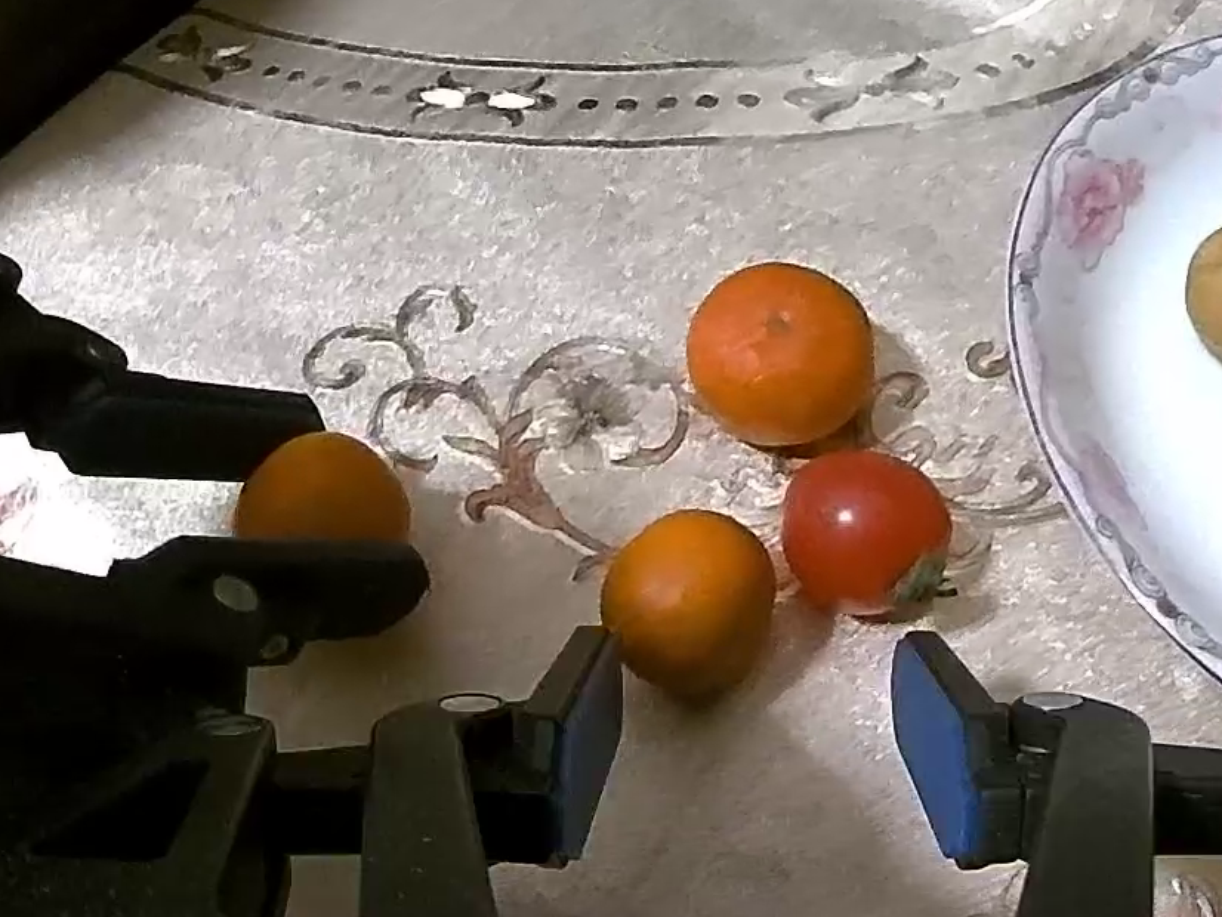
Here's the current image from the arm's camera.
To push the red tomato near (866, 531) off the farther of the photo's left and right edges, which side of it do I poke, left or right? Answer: Right
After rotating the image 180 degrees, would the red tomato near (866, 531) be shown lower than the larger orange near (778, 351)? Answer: No
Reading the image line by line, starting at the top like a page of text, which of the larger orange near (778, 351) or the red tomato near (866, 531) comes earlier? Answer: The larger orange
